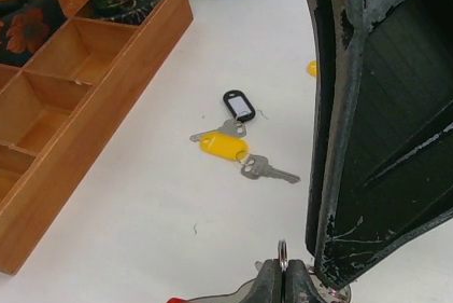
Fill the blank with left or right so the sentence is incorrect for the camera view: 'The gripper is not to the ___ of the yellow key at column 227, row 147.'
right
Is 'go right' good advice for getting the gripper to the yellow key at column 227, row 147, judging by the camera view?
no
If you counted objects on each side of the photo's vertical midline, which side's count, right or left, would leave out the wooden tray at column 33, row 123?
right
